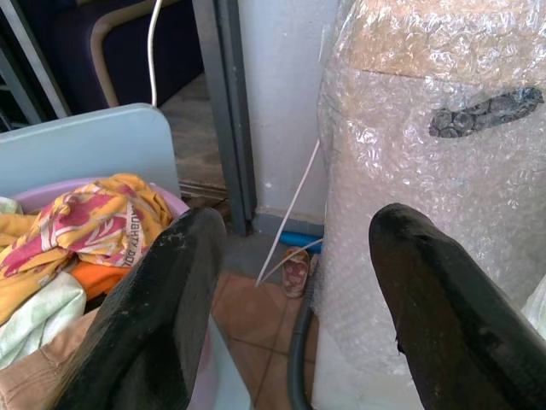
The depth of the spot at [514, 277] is 24.4 centimetres.
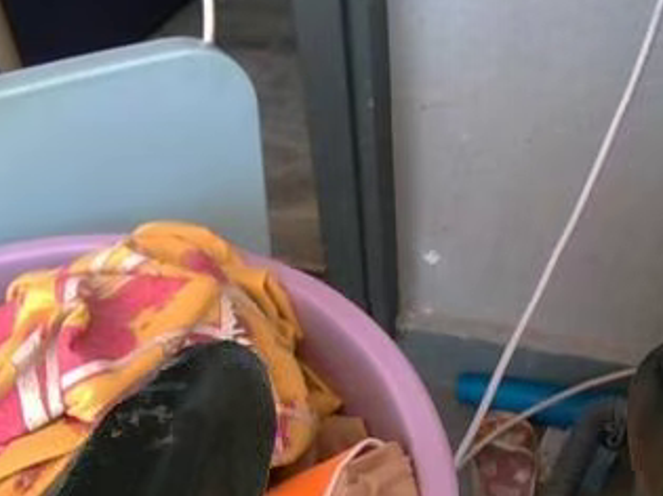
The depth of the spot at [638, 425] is 10.2 centimetres.
